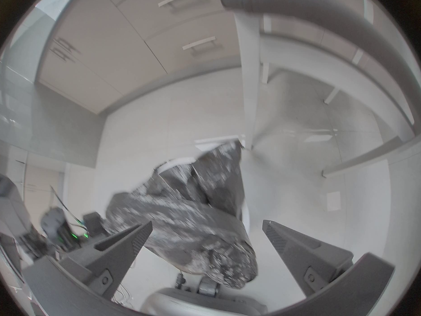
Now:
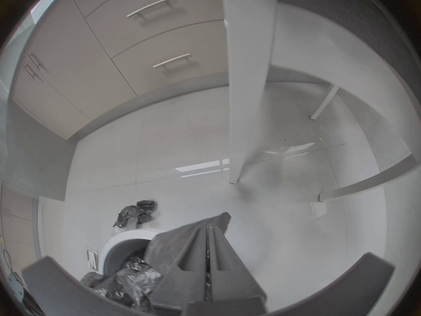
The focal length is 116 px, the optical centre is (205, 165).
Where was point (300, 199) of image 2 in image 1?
[305, 171]
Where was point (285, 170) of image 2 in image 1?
[294, 144]
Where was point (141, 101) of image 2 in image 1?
[169, 78]
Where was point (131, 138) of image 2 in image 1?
[161, 111]
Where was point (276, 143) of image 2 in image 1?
[289, 120]
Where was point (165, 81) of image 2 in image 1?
[193, 61]
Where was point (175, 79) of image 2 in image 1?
[202, 59]
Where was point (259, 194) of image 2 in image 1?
[269, 161]
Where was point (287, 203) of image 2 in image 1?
[293, 172]
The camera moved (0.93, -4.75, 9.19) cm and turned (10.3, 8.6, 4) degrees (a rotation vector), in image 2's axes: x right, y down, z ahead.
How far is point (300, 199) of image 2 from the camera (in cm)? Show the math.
Match in image 1: (305, 171)
Lens distortion: too large to triangulate
Depth by eye ≈ 31.7 cm
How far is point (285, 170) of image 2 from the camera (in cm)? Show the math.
Match in image 1: (294, 144)
Lens distortion: too large to triangulate
Depth by eye ≈ 35.8 cm
